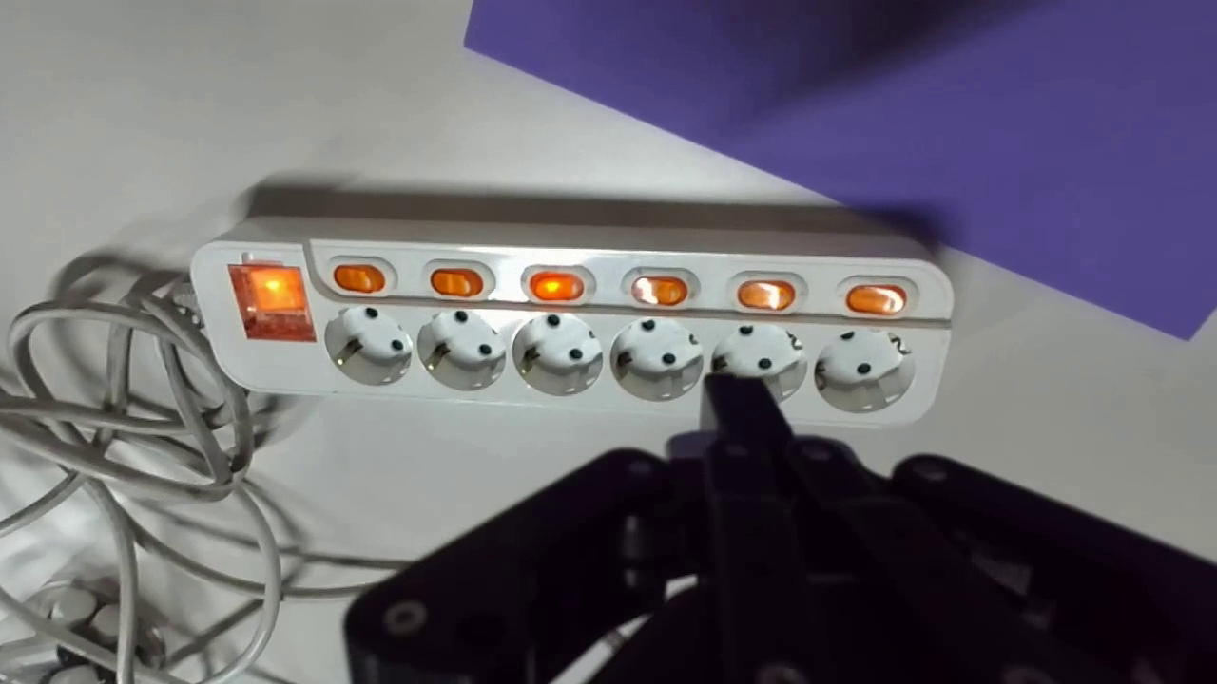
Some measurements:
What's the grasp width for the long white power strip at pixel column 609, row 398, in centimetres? 9.3 cm wide.
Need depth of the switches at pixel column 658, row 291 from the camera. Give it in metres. Roughly 0.283 m from the viewpoint.
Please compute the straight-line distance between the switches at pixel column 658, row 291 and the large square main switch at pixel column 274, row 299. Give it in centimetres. My estimate is 16.0 cm.
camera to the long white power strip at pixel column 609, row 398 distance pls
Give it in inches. The long white power strip at pixel column 609, row 398 sits about 12.0 in away.
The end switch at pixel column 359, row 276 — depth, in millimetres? Somewhere near 285 mm.
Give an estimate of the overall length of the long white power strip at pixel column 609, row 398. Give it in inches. 12.2 in, roughly.
